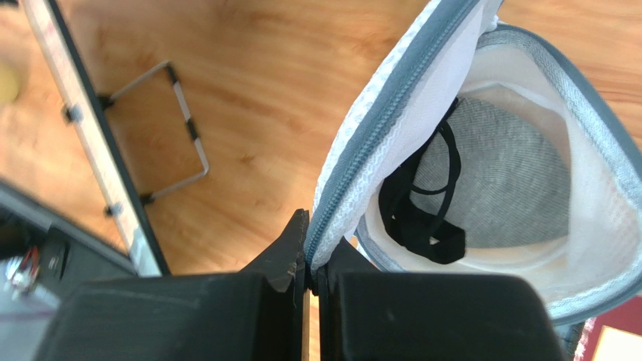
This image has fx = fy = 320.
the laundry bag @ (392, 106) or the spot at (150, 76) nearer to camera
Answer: the laundry bag @ (392, 106)
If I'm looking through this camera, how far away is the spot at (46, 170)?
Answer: 52.0 centimeters
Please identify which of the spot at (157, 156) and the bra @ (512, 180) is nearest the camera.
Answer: the bra @ (512, 180)
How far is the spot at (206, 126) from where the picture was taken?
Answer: 40.4 centimeters
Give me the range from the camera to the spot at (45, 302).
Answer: 54.9 centimeters
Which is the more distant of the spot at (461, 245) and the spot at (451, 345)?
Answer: the spot at (461, 245)
